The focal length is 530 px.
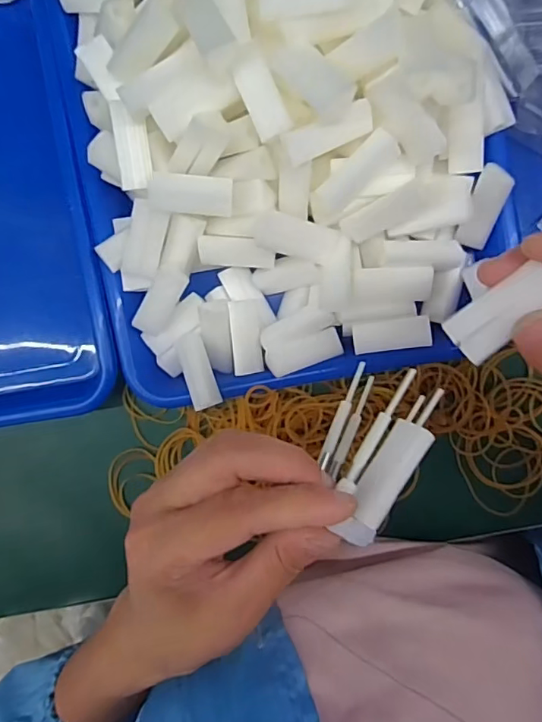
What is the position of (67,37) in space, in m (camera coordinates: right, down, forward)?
(-0.123, -0.196, 0.318)

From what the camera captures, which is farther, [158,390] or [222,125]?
[158,390]

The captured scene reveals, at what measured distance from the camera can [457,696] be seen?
0.227m

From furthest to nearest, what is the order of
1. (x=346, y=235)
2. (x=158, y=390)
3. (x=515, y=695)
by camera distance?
(x=158, y=390)
(x=346, y=235)
(x=515, y=695)

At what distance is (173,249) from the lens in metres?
0.311

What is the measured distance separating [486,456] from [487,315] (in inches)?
6.17

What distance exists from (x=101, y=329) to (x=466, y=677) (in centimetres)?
27.1

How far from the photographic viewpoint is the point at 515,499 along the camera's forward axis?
34.1 centimetres

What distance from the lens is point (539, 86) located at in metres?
0.290

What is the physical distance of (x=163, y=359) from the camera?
34.0cm

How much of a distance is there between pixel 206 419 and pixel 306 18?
23.5cm

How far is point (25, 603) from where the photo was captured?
39.9cm

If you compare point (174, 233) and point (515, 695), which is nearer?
point (515, 695)

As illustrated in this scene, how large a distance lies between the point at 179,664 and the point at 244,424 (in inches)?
5.44

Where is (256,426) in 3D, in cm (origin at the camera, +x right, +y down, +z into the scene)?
(-0.9, 4.1, 32.7)

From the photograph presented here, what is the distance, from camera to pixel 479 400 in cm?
33.1

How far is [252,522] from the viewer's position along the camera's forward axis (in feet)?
0.625

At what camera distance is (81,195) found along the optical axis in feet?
1.072

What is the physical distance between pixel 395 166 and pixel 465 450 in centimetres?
18.2

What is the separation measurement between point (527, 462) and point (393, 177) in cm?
19.9

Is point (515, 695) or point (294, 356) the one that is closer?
point (515, 695)

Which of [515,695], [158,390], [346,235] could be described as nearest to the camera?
[515,695]

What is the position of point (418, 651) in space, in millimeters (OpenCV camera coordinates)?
(69, 136, 245)
